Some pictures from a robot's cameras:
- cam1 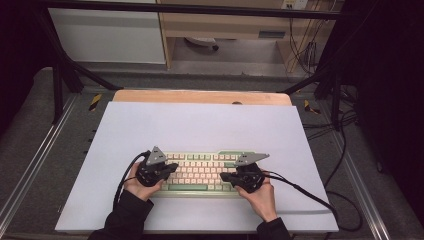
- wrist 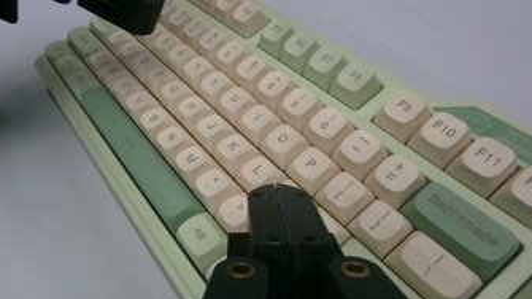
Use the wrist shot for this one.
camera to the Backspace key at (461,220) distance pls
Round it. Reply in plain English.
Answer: About 5 inches.
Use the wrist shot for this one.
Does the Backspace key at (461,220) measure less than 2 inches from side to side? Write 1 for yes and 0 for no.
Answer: 1
